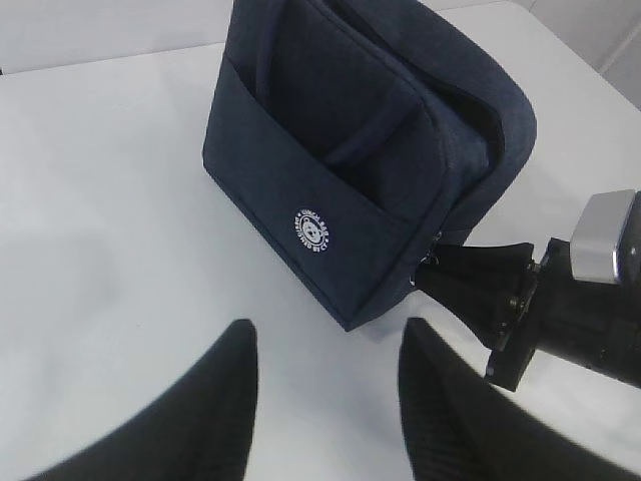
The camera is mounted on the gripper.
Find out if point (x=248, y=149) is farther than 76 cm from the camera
no
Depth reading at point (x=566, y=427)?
39.9 cm
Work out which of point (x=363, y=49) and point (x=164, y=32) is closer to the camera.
point (x=363, y=49)
